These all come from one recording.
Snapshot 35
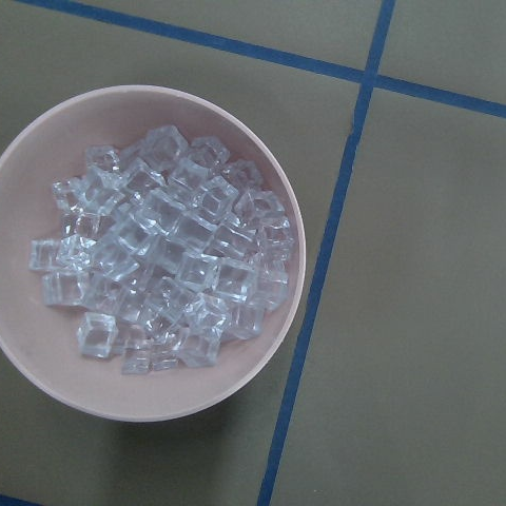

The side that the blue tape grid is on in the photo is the right.
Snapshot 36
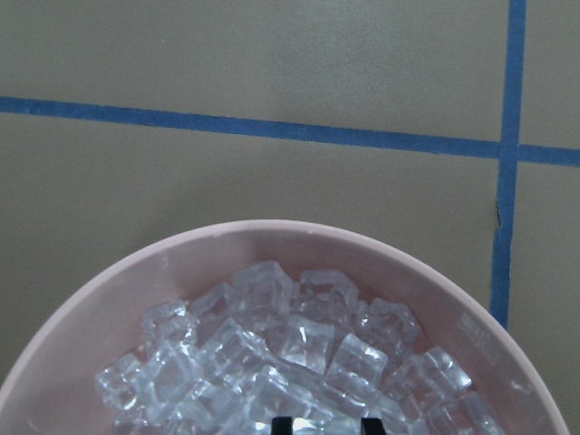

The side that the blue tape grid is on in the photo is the right.
